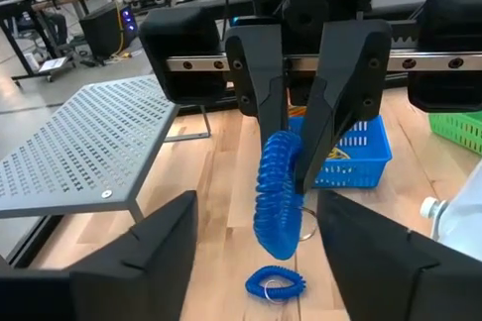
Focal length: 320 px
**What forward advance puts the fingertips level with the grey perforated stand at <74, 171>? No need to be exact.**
roughly 9 inches

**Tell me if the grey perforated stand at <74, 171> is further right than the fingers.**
nope

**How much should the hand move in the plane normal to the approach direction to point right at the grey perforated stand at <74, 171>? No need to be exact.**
7 inches to the left / 4 inches down

